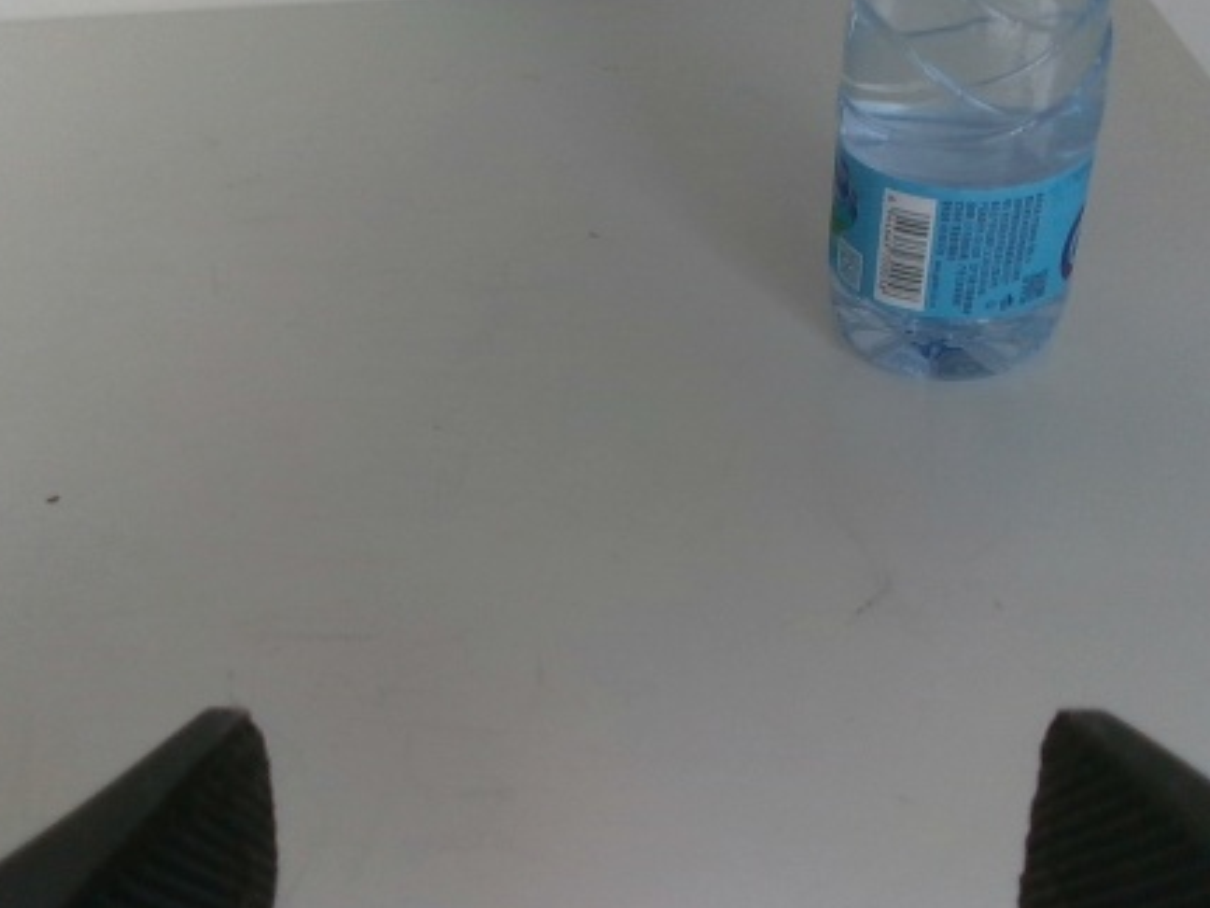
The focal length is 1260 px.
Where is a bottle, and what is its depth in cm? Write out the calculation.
Location: (981, 35)
Edges: (839, 152), (1088, 170)
Apparent size = sqrt((1088 - 839)^2 + (170 - 152)^2) = 250 px
Actual size: about 5.9 cm
Distance from the camera = focal length * actual size / apparent size = 1260 * 5.9 / 250 = 29.7 cm
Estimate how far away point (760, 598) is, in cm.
29.3
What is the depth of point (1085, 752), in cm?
10.5
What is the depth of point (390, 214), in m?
0.443
